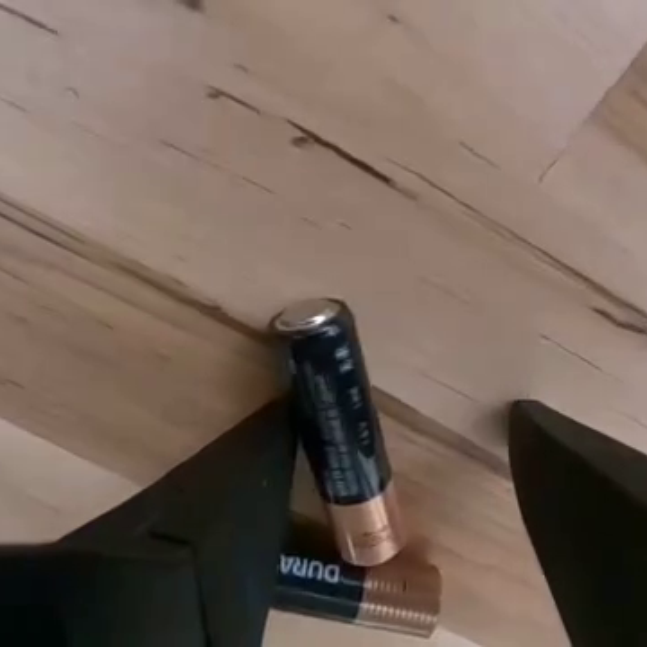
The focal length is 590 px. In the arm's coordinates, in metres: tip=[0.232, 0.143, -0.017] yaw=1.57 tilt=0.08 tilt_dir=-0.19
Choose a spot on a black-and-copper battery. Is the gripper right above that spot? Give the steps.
Black-and-copper battery: pixel (342, 432)
Spot straight below the gripper: (410, 422)
Error right in the image ≈ -0.012 m
Error up in the image ≈ 0.007 m
Image right, in the arm's axes = (cos(yaw), sin(yaw)) = (cos(1.57), sin(1.57)) = (0.001, 1.000)
Image up, in the arm's axes = (-sin(yaw), cos(yaw)) = (-1.000, 0.001)
Move = error right · image right + error up · image up = -0.012 · (0.001, 1.000) + 0.007 · (-1.000, 0.001) = (-0.007, -0.012) m
Target = tip + move = (0.232, 0.143) + (-0.007, -0.012) = (0.225, 0.131) m
Length of the move = √((-0.007)² + (-0.012)²) = 0.014 m
Lined up (within 0.02 m)? 0.014 < 0.02, so yes
